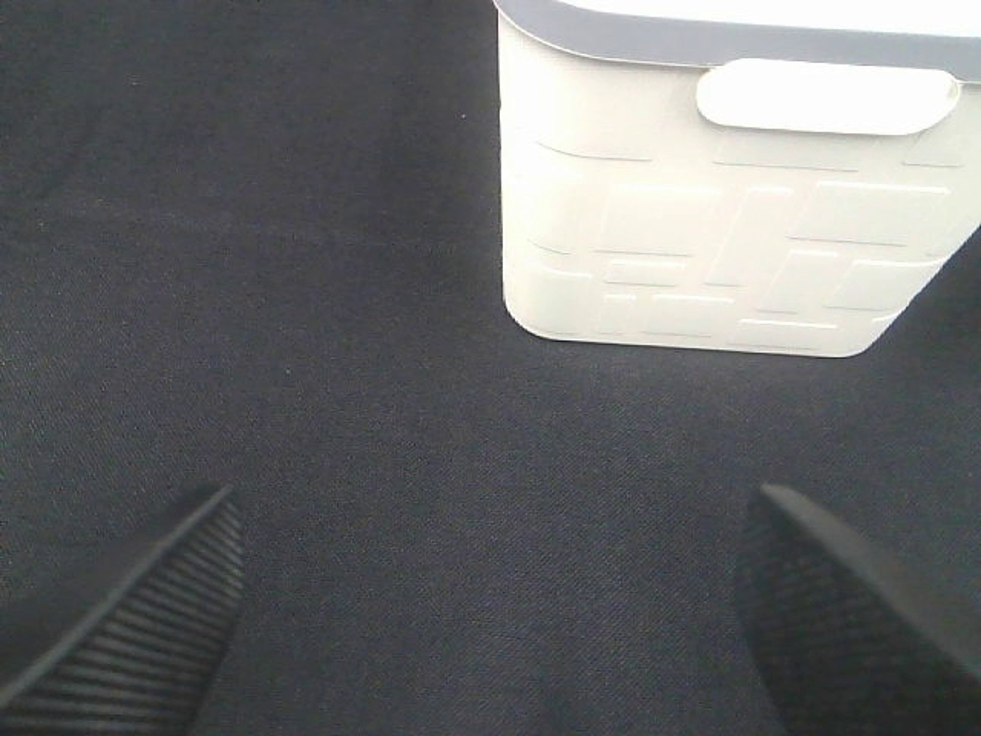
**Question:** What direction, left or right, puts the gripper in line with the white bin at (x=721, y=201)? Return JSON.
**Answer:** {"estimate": "right"}

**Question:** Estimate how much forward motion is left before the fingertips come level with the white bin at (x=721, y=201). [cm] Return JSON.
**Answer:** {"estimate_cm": 22.0}

